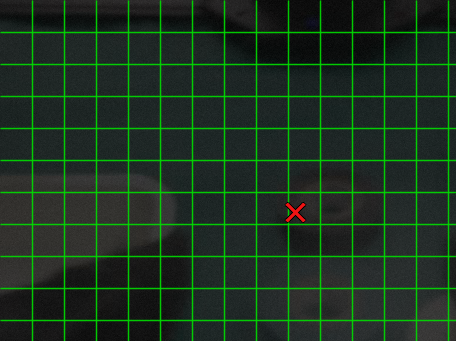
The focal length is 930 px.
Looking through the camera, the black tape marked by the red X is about 0.571 m away.
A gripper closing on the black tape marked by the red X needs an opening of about 0.064 m.
